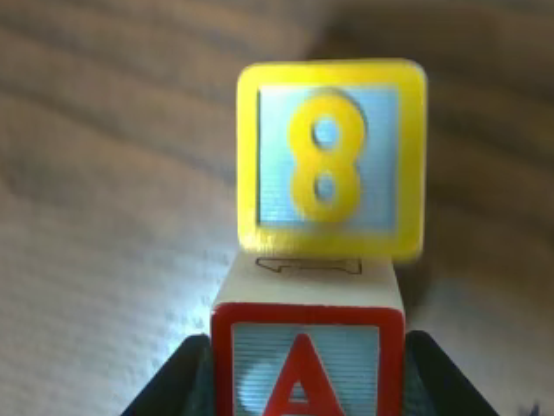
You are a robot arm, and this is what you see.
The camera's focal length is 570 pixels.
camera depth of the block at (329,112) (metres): 0.087
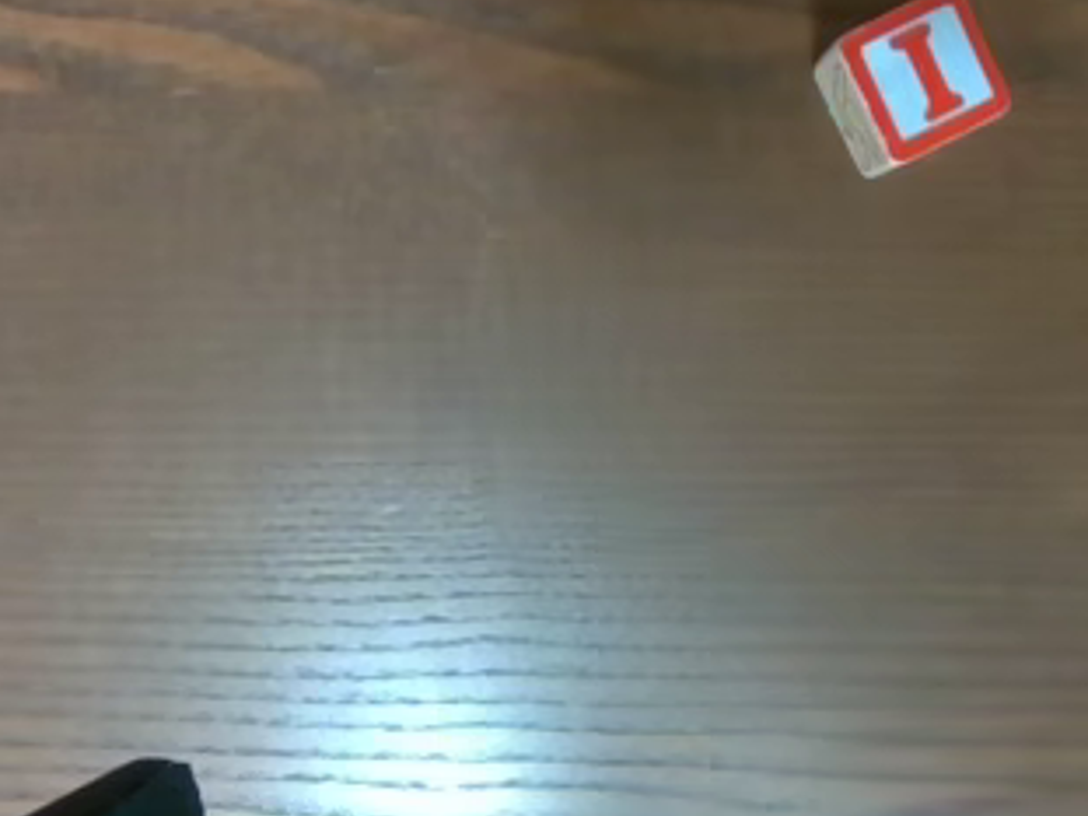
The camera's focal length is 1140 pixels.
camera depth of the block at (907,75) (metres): 0.242
